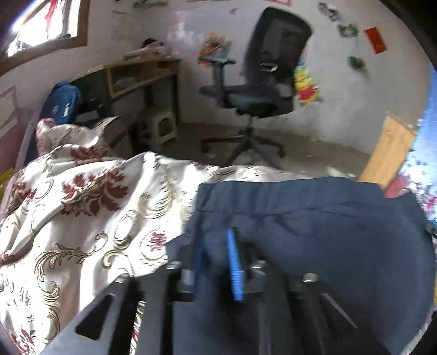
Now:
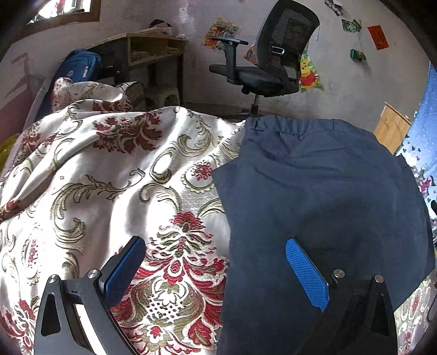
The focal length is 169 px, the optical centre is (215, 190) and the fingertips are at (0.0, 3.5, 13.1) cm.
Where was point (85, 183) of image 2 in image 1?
[56, 251]
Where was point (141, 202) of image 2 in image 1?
[104, 269]
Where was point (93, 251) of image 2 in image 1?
[68, 309]
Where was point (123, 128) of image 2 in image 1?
[84, 194]
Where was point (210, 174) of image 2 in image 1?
[164, 243]
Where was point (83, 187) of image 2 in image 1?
[55, 255]
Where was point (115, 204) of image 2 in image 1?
[82, 269]
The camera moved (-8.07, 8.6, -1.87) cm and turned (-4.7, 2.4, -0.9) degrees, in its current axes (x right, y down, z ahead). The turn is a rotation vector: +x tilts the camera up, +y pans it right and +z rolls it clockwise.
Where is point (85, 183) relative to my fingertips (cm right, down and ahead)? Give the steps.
Same point in image 1: (56, 251)
Lens distortion: too large to triangulate
Depth ≈ 17.1 cm
Right of the camera ≈ -17.0 cm
Down from the camera ≈ -0.9 cm
From the fingertips = (right, down, depth) - fingertips = (-17.0, -0.9, 17.1) - (0.0, 3.5, 13.1) = (-17.0, -4.4, 4.0) cm
Is that point where the fingertips would close? no
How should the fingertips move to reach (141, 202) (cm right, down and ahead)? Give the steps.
Same point in image 1: (104, 269)
Lens distortion: too large to triangulate
Depth ≈ 21.7 cm
Right of the camera ≈ -10.2 cm
Down from the camera ≈ 1.7 cm
From the fingertips = (right, down, depth) - fingertips = (-10.2, 1.7, 21.7) - (0.0, 3.5, 13.1) = (-10.2, -1.8, 8.6) cm
Is that point where the fingertips would close? no
